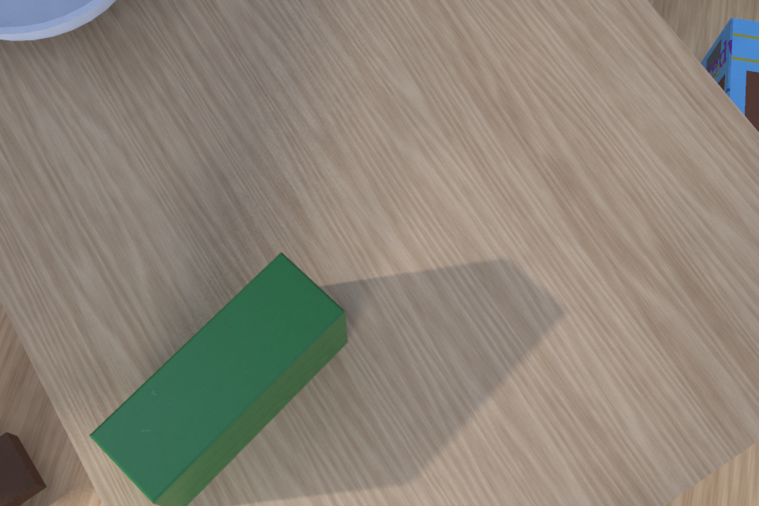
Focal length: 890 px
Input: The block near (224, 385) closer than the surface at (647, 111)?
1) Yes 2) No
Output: 1)
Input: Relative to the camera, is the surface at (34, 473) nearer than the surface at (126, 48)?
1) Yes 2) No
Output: 2)
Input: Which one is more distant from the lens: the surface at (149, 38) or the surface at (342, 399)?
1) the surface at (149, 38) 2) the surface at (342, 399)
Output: 1)
